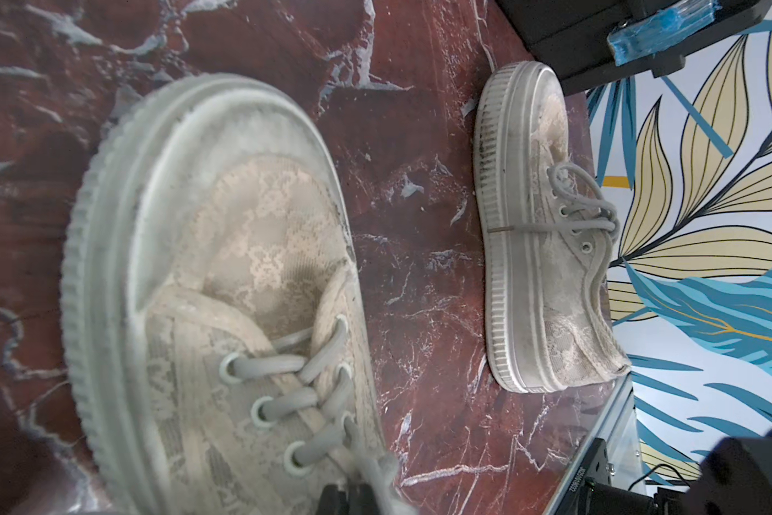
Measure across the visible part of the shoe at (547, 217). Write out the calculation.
Actual span ≈ 23.4 cm
Edges: (536, 63), (560, 388)
Span in the image = √((560 − 536)² + (388 − 63)²) = 326 px
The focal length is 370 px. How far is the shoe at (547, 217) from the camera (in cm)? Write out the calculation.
Distance = focal length × actual span ÷ span in the image = 370 × 23.4 ÷ 326 = 26.6 cm
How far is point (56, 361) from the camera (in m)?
0.117
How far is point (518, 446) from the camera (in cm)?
33.5
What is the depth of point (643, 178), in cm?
56.5
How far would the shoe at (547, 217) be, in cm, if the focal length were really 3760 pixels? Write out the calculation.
Distance = focal length × actual span ÷ span in the image = 3760 × 23.4 ÷ 326 = 269.9 cm
